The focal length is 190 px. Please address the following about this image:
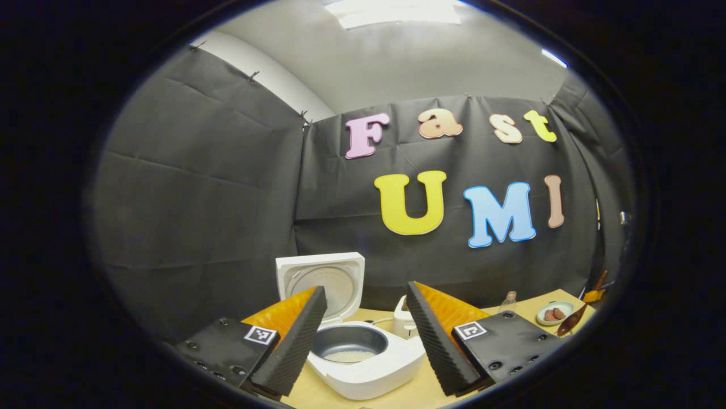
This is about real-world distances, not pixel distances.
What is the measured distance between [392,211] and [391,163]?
30.5cm

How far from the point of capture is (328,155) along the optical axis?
1.146 meters

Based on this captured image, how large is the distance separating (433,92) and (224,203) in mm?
2888

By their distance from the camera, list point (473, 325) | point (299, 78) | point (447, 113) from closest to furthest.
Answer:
point (473, 325) → point (447, 113) → point (299, 78)

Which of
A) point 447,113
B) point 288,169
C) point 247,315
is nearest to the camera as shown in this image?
point 247,315

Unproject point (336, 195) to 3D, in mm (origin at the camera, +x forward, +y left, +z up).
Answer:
(1024, 158, 77)

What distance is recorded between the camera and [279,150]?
1.043 meters

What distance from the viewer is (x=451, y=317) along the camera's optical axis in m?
0.080

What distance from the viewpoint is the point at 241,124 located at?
74.0 cm

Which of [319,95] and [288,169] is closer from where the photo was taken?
[288,169]

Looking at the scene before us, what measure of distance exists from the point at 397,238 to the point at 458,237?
29.2cm

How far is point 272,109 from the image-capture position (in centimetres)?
96.6

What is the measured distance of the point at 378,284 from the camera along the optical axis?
84.4cm

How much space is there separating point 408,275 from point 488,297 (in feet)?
1.507

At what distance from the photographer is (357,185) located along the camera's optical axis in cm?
98.9

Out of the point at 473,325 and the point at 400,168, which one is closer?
the point at 473,325

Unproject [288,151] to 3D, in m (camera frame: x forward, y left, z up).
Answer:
(1.120, 0.518, 0.430)

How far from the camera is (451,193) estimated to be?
79.4 cm

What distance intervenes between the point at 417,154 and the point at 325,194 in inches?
23.14

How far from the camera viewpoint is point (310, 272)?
1.453ft

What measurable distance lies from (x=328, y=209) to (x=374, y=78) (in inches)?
96.34

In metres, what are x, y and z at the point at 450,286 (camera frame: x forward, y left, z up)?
(0.719, -0.413, -0.428)

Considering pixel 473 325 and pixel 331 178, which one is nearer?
pixel 473 325
